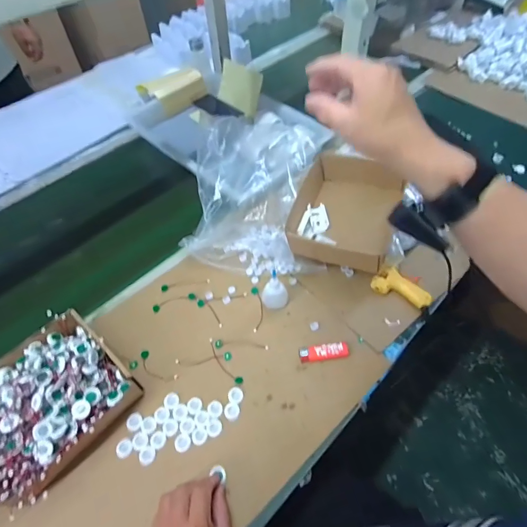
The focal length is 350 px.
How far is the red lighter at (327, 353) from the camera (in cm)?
59.0
